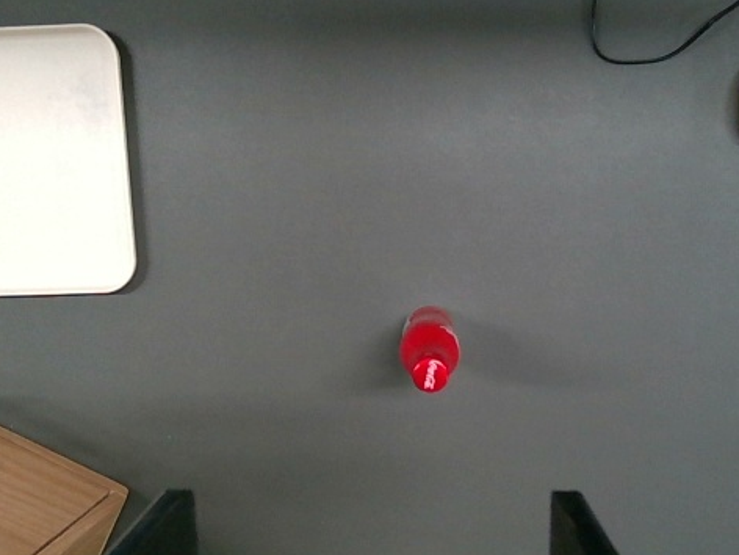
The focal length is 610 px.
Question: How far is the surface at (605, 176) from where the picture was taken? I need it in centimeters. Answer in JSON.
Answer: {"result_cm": 60.1}

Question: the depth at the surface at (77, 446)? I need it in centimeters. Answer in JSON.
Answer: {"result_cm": 66.8}

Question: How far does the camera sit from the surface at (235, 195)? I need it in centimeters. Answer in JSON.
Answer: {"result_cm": 63.1}

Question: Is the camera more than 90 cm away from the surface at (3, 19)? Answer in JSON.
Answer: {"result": false}

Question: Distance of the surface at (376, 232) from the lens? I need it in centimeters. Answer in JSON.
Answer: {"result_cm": 62.4}

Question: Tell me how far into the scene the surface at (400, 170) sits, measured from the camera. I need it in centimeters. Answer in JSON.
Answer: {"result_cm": 61.6}

